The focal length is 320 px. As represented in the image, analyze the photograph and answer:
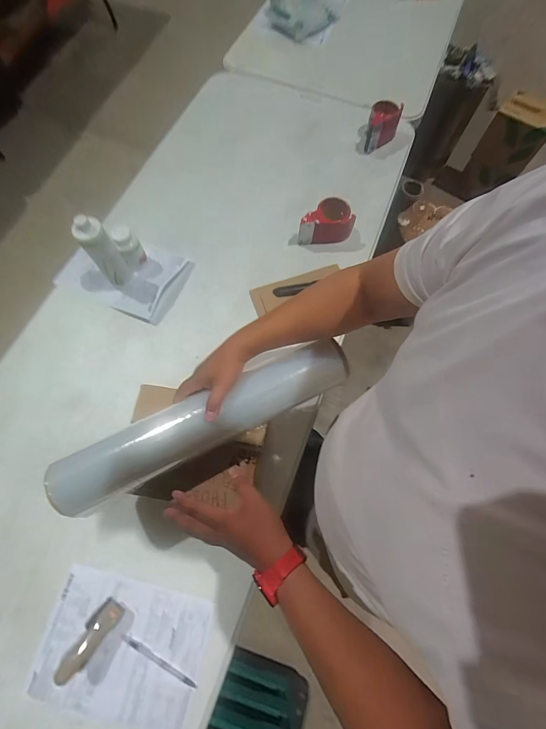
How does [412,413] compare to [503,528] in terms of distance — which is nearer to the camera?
[503,528]

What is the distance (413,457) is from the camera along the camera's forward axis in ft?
0.848

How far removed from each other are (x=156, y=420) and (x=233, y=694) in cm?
92.7

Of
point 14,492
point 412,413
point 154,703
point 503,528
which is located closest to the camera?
point 503,528

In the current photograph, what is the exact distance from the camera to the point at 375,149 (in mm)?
1020

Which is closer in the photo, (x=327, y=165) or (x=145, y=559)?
(x=145, y=559)

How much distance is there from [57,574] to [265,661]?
0.935 m

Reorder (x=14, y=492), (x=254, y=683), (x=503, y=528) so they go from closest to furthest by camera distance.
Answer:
(x=503, y=528)
(x=14, y=492)
(x=254, y=683)

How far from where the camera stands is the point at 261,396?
21.09 inches

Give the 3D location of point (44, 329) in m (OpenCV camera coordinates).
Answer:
(-0.576, -0.089, 0.796)

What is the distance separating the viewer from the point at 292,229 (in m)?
1.103

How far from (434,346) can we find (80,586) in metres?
0.761

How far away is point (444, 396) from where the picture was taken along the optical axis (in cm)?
23.6

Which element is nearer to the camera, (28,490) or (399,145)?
(28,490)

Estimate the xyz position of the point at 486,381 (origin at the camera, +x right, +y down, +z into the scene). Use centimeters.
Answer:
(13.9, 1.1, 20.6)

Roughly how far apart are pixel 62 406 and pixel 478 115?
2.275m

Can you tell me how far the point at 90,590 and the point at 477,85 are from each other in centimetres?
261.8

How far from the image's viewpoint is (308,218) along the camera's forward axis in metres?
0.825

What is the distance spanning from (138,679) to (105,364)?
2.048 ft

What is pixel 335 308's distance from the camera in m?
0.476

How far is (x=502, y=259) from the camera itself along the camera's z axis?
231 millimetres

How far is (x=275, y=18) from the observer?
121.6 centimetres

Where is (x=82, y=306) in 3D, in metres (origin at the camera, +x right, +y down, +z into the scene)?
(-0.494, -0.152, 0.819)
